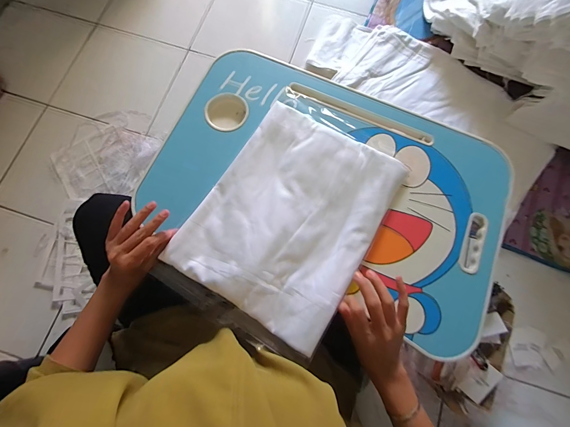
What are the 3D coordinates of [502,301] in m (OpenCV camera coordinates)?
(0.478, 0.193, 0.631)

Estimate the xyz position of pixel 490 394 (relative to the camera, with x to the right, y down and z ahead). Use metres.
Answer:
(0.418, 0.368, 0.584)

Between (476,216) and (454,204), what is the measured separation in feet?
0.135

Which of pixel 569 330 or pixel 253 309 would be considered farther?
pixel 569 330

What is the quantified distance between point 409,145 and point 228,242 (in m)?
0.362

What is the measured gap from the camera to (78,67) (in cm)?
84.9

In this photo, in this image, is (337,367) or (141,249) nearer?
(141,249)

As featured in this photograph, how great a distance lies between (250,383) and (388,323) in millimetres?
189

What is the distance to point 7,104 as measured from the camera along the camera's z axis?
0.811 meters

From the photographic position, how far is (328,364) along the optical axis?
50.5cm

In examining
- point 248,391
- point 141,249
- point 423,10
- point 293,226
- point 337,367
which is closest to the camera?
point 248,391

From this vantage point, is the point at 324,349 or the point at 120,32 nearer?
the point at 324,349

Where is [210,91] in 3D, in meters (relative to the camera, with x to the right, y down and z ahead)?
(-0.139, -0.227, 0.537)

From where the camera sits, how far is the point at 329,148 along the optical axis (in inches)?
19.21

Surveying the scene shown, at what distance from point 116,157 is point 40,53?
0.410 metres

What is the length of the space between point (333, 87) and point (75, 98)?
0.760 metres

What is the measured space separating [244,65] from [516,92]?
0.744 m

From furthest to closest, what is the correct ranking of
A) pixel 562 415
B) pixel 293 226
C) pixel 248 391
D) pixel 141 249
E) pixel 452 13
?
pixel 452 13 → pixel 562 415 → pixel 293 226 → pixel 141 249 → pixel 248 391

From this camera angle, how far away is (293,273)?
17.07 inches

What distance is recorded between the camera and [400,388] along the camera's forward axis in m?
0.389

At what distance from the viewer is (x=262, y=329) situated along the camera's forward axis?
422mm

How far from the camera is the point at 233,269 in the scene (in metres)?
0.422

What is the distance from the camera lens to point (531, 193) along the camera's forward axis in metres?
0.776
